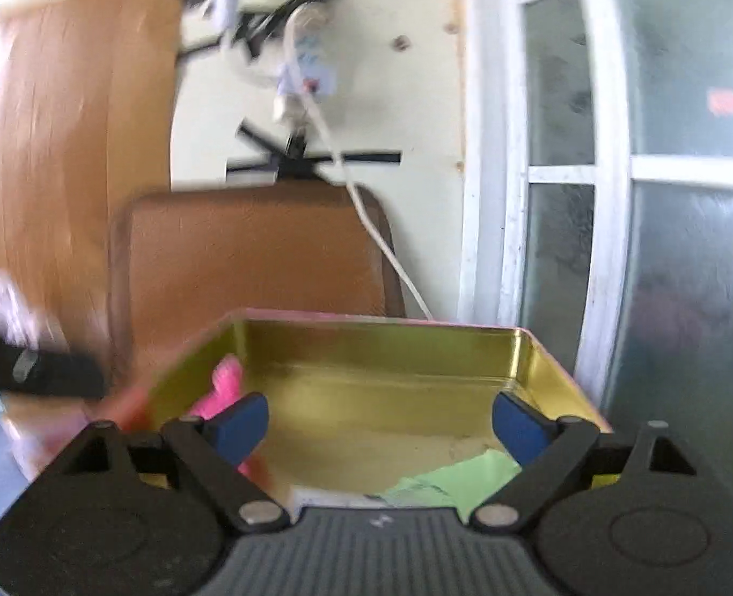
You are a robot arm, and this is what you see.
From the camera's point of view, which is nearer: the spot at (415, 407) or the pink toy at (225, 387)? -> pink toy at (225, 387)
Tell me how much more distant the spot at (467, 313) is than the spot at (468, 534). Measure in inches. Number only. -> 21.4
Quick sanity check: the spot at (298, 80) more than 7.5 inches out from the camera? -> Yes.
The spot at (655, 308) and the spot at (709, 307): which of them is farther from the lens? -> spot at (655, 308)
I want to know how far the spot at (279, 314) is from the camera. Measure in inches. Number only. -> 15.9
